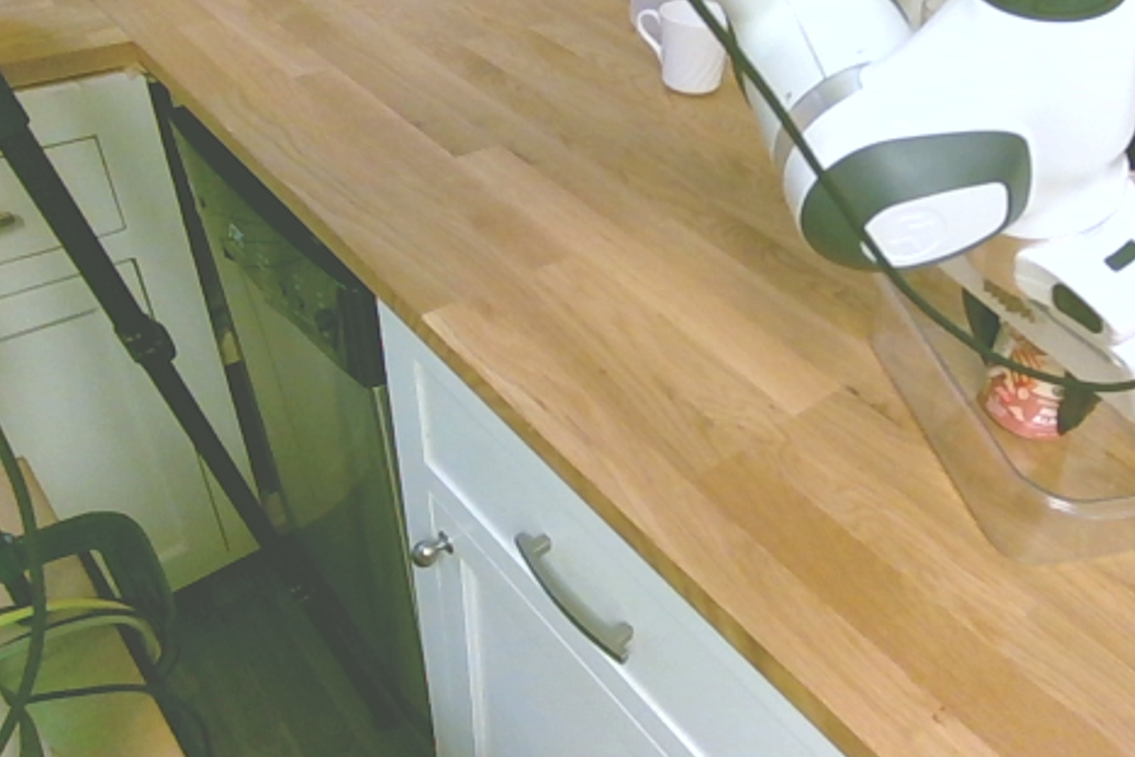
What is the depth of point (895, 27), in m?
0.479
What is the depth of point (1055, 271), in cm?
48.9
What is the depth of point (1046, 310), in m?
0.554
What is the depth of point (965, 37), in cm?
41.0
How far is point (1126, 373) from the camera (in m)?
0.506
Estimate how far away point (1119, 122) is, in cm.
43.4
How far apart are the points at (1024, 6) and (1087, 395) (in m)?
0.283
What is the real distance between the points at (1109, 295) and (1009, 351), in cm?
21.1
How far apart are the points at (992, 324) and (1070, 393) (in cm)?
7.2
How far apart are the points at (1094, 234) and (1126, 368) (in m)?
0.074
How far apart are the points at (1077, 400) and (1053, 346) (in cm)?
5.2
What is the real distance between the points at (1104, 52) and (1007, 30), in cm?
4.3
